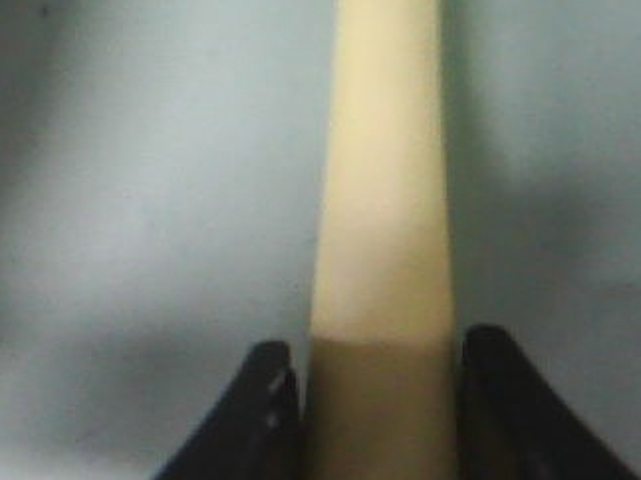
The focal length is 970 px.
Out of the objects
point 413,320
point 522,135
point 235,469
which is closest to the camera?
point 235,469

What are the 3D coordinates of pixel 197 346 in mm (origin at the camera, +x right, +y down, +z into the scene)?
(-17, 14, 136)

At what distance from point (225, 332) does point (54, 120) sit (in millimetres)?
37

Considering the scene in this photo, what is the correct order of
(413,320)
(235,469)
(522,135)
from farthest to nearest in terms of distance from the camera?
(522,135), (413,320), (235,469)

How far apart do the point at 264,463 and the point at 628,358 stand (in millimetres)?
64

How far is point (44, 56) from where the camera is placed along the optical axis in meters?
0.131

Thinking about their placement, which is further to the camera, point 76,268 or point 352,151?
point 76,268

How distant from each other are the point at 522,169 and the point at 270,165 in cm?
3.4

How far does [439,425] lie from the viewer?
107mm

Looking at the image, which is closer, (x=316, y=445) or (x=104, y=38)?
(x=316, y=445)

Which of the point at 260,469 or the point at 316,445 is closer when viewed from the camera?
the point at 260,469

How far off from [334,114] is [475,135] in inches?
0.96

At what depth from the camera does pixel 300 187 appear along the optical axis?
5.19 inches

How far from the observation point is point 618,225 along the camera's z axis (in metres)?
0.130

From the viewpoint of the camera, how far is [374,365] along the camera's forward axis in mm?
107

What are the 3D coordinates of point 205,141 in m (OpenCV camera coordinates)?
(-0.015, -0.013, 0.131)

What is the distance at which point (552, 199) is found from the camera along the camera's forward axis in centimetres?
13.0

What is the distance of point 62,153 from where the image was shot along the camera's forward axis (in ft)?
0.436

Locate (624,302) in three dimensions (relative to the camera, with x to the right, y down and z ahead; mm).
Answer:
(41, 8, 132)

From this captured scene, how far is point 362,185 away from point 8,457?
0.066 metres

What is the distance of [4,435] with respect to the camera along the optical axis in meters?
0.139

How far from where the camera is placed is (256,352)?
0.369 ft

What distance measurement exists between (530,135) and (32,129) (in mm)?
67
